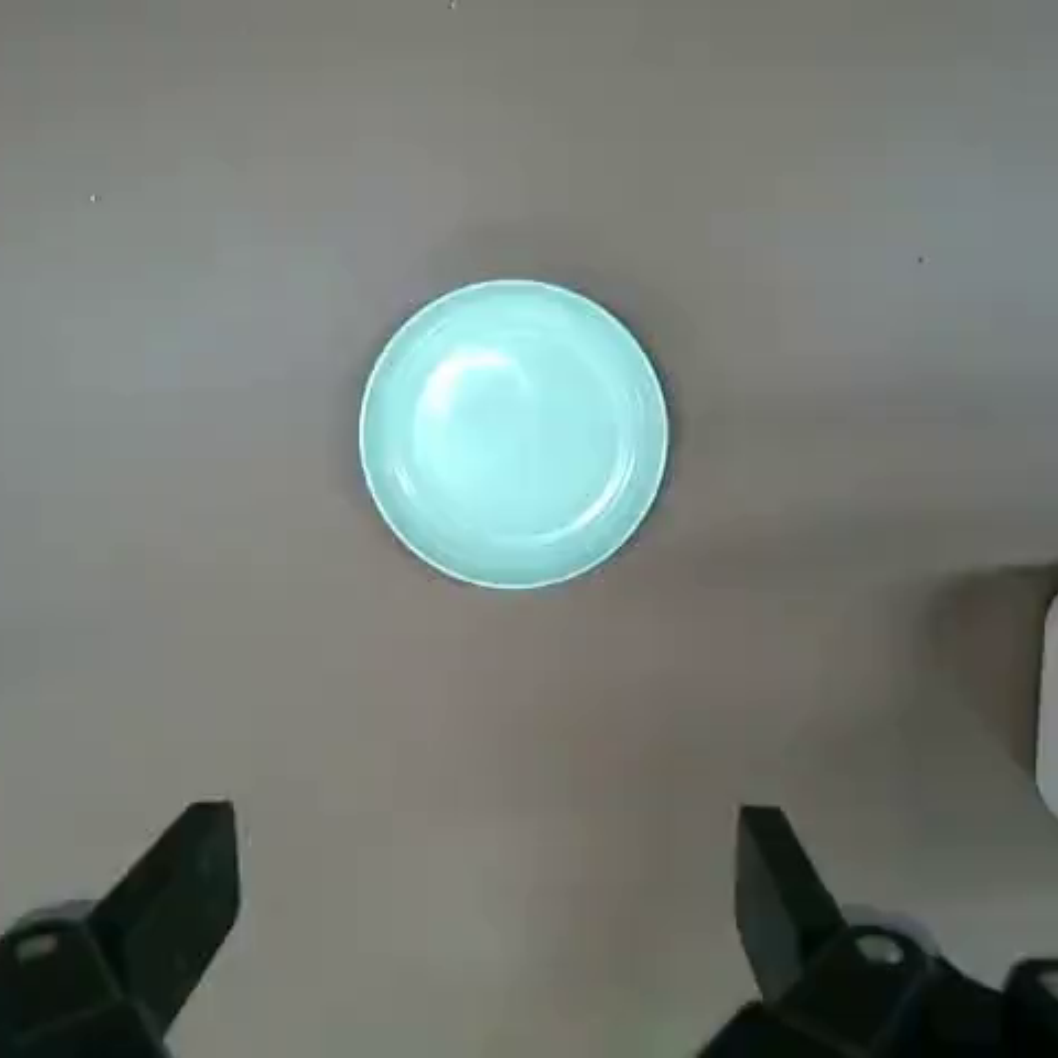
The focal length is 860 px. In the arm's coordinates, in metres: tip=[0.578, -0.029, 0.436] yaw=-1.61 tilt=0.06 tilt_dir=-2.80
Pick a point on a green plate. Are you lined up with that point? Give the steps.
Green plate: at (516, 435)
Where the gripper would land: (522, 504)
Gap right in the image ≈ -0.004 m
Gap up in the image ≈ 0.046 m
Image right, in the arm's axes = (cos(yaw), sin(yaw)) = (cos(-1.61), sin(-1.61)) = (-0.039, -0.999)
Image up, in the arm's axes = (-sin(yaw), cos(yaw)) = (0.999, -0.039)
Move = gap right · image right + gap up · image up = -0.004 · (-0.039, -0.999) + 0.046 · (0.999, -0.039) = (0.046, 0.002) m
Target = tip + move = (0.578, -0.029) + (0.046, 0.002) = (0.624, -0.027) m
Distance to move = √(0.046² + 0.002²) = 0.046 m
Lined up (within 0.02 m)? 0.046 ≥ 0.02, so no
